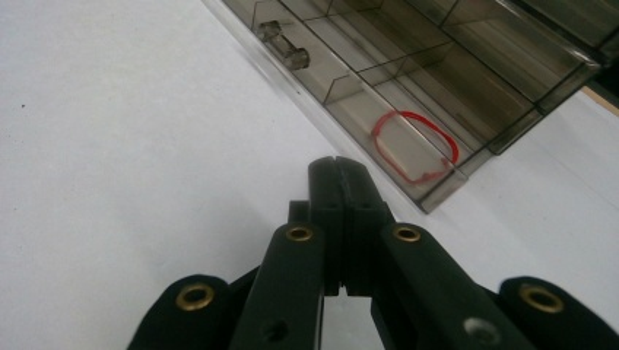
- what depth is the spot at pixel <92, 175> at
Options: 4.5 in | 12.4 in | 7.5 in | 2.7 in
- 4.5 in
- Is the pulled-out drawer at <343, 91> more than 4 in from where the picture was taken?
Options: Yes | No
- Yes
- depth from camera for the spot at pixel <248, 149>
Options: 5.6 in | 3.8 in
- 5.6 in
